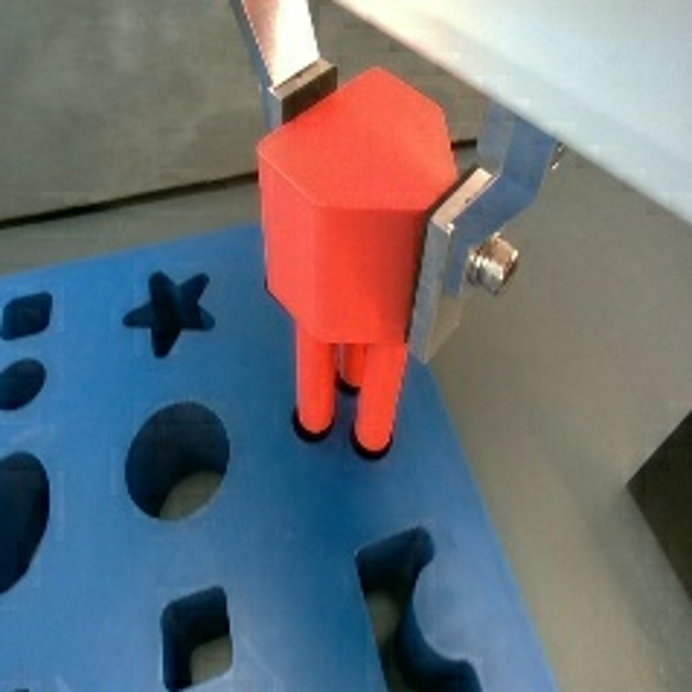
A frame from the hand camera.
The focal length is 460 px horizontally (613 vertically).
[request] camera to the point at x=559, y=559 distance pls
[reply] Measured from the camera, the point at x=559, y=559 is 23.2 centimetres away.
[request] The point at x=135, y=74 closer than the point at x=405, y=204? True or false?
[reply] False.
[request] Can you estimate how far the point at x=251, y=117 is from the point at x=77, y=13?
[reply] The point at x=251, y=117 lies at a distance from the point at x=77, y=13 of about 12.9 centimetres.
[request] between the point at x=79, y=382 and the point at x=251, y=117 which is further from camera
[reply] Between the point at x=79, y=382 and the point at x=251, y=117, the object deeper in the scene is the point at x=251, y=117.
[request] Tell me the distance between the camera and the point at x=184, y=632.
[reply] The camera sees the point at x=184, y=632 at a depth of 17.8 centimetres.
[request] How far is the point at x=184, y=632 from the point at x=135, y=74?
[reply] Taking depth into account, the point at x=184, y=632 and the point at x=135, y=74 are 29.6 centimetres apart.
